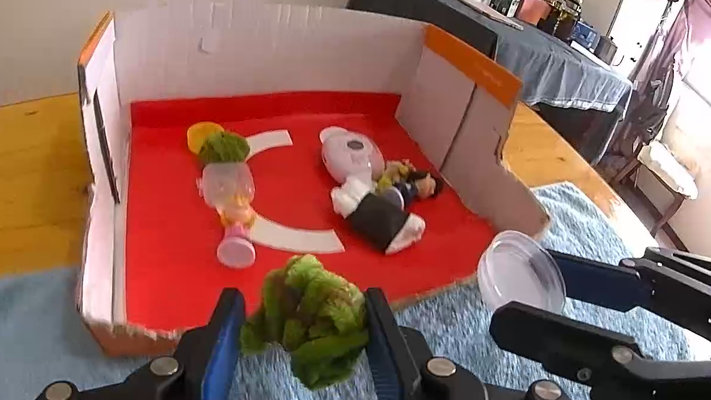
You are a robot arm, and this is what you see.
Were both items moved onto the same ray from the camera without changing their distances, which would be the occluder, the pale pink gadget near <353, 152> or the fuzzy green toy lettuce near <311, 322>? the fuzzy green toy lettuce
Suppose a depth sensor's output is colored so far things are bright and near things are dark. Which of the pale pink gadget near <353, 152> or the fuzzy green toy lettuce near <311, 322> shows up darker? the fuzzy green toy lettuce
